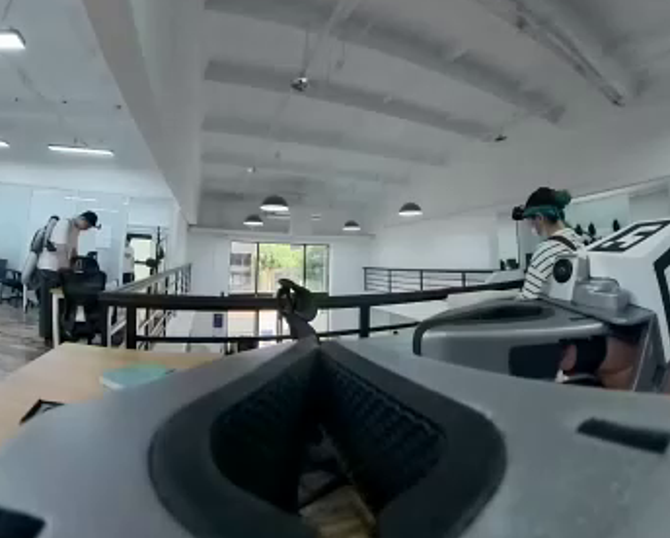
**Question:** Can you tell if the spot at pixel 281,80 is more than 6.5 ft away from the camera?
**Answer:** Yep.

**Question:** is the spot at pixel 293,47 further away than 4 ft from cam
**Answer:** Yep.

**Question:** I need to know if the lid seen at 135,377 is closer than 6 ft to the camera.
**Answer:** Yep.

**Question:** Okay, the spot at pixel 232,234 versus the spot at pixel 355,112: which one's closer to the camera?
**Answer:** spot at pixel 355,112

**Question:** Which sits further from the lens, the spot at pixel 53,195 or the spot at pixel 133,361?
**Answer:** spot at pixel 53,195

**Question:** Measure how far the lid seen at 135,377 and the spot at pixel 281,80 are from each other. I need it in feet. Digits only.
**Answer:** 13.0

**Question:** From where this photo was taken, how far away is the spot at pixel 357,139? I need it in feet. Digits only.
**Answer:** 17.7

